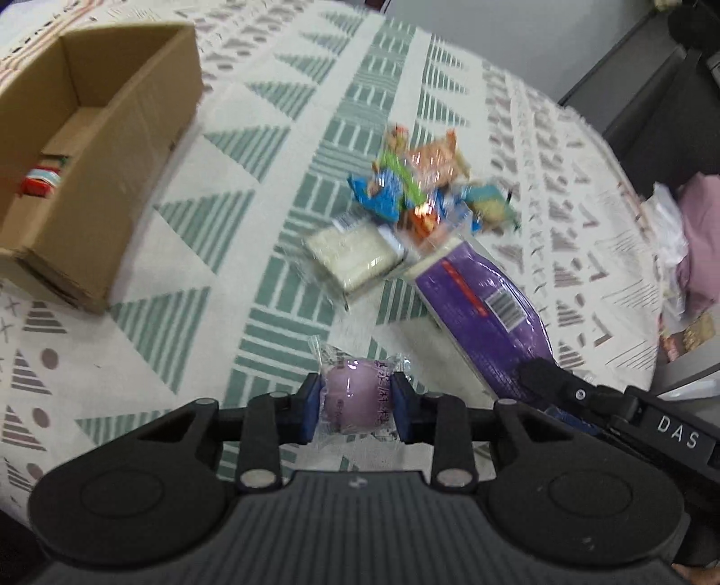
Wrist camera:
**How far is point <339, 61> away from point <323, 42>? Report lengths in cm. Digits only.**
5.3

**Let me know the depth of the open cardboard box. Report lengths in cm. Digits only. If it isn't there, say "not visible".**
12.8

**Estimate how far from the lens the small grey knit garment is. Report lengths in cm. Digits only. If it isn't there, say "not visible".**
not visible

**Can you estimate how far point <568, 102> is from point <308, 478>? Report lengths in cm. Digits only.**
174.4

